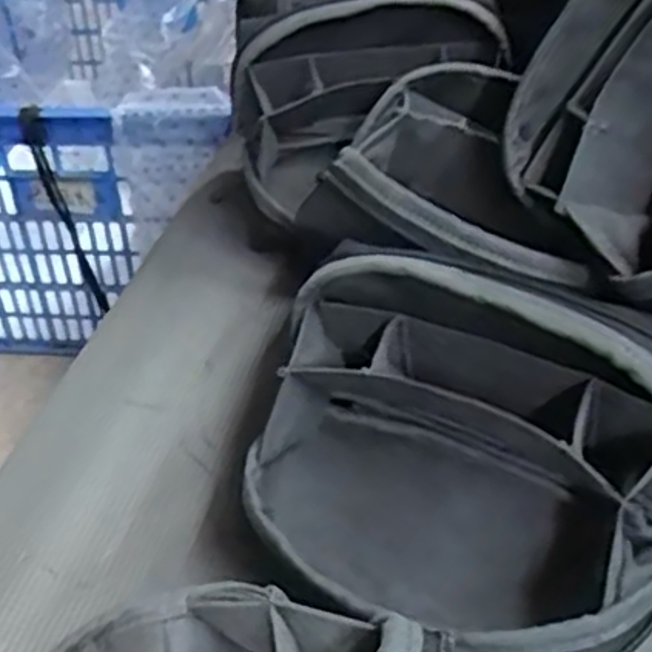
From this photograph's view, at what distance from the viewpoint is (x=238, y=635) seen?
0.271 meters

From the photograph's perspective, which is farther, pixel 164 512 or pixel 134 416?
pixel 134 416

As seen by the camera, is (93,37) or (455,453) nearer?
(455,453)

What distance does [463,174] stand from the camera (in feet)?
1.575

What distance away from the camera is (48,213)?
1709 millimetres

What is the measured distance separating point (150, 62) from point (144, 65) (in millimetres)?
37

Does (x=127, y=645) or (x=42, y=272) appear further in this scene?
(x=42, y=272)

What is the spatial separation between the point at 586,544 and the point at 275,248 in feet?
0.947

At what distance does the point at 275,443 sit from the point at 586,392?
0.410 feet

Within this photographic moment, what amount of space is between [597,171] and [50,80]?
8.434 ft

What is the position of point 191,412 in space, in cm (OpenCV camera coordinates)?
(-7.0, 4.5, 46.7)

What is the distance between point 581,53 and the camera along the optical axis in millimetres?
425

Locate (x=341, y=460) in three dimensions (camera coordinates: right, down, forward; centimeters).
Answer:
(0.7, 6.1, 41.5)

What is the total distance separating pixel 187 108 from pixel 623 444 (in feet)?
4.190

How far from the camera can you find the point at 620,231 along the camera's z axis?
38.7cm

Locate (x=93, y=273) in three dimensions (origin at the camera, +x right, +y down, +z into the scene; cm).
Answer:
(-45.9, -10.4, 176.9)

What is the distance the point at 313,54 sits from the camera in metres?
0.581

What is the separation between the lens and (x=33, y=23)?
8.077 ft

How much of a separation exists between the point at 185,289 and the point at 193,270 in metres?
0.021

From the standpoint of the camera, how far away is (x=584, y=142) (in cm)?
38.6

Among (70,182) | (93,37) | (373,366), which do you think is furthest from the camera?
(93,37)

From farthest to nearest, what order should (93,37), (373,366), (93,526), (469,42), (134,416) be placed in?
1. (93,37)
2. (469,42)
3. (134,416)
4. (93,526)
5. (373,366)

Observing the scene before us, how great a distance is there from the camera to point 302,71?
1.927ft
